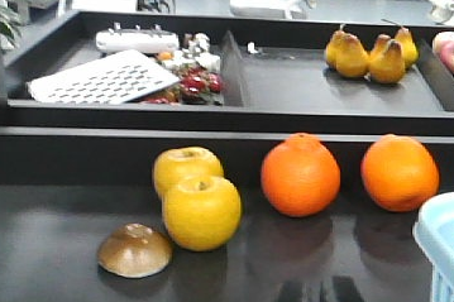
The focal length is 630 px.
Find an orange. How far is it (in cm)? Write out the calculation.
Location: (300, 173)
Edge pixels: (276, 145), (323, 208)
Size in the image = √((323 - 276)² + (208 - 145)²) = 79 px
Real size ≈ 9.1 cm
Distance from the camera = focal length · real size / size in the image = 630 · 9.1 / 79 = 72.6 cm
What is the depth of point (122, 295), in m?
0.573
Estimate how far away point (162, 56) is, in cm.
127.2
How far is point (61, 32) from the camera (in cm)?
130.6
